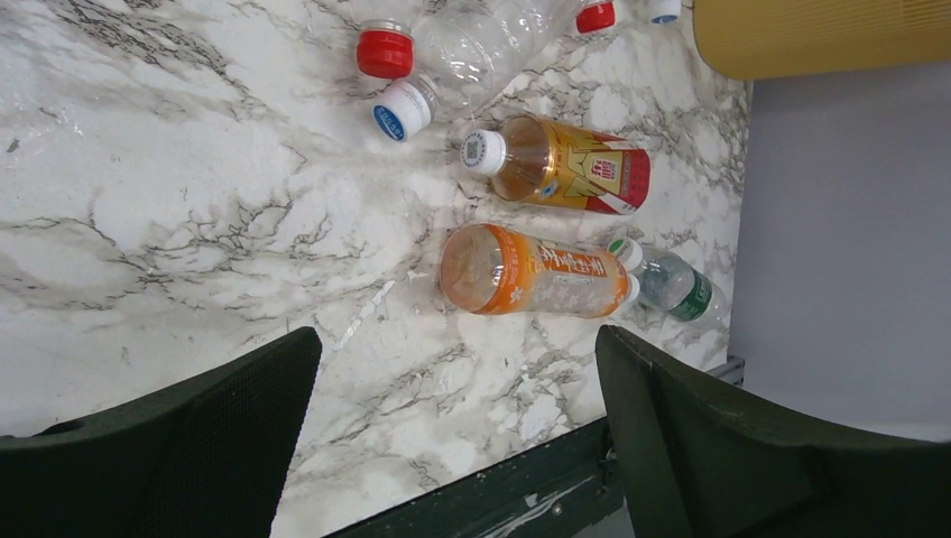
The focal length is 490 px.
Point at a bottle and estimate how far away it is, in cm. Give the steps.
Pixel: (560, 165)
Edge pixels: (550, 204), (560, 123)
Apparent size = √((560 − 550)² + (204 − 123)²) = 82 px
Real size ≈ 6.0 cm
Depth = focal length × real size / apparent size = 490 × 6.0 / 82 = 35.9 cm
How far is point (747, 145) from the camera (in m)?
0.75
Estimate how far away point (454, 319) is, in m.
0.39
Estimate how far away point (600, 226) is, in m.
0.51
